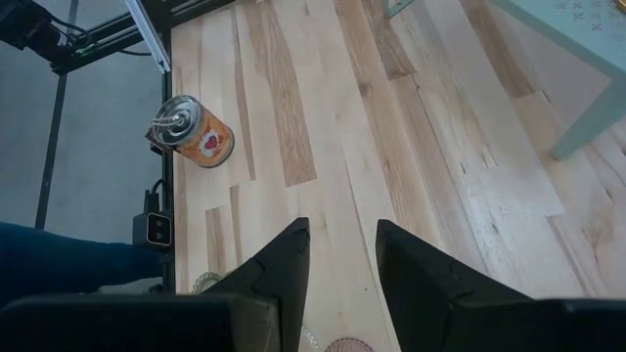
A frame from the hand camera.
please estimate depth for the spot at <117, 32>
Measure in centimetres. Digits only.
66.2
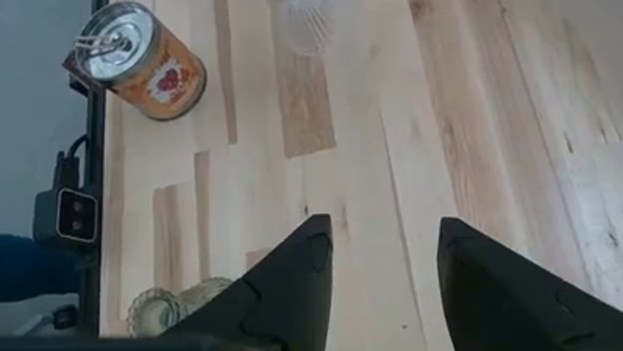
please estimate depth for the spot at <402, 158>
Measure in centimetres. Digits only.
41.5
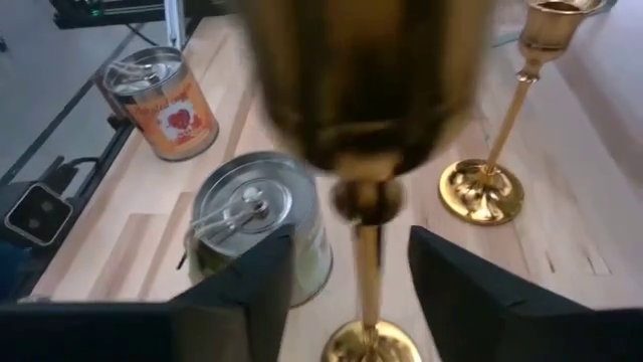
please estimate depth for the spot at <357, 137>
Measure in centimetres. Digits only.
6.8
